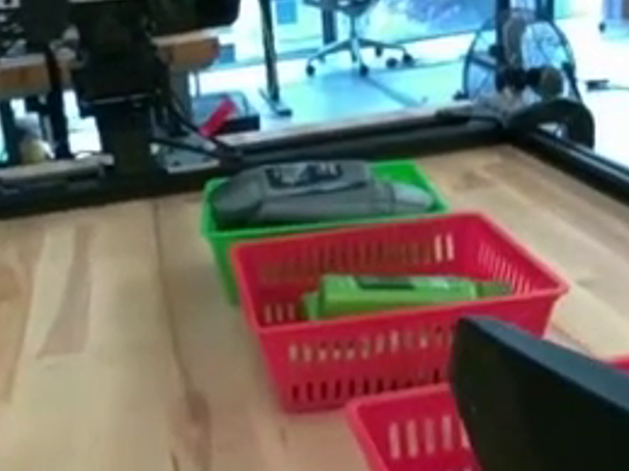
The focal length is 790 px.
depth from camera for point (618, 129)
146.3 in
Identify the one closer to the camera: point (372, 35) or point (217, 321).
point (217, 321)
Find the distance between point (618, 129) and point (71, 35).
137.0 in
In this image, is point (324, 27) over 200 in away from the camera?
no
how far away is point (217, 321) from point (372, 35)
127.1 in
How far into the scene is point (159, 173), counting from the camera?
29.6 in
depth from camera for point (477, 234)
19.6 in
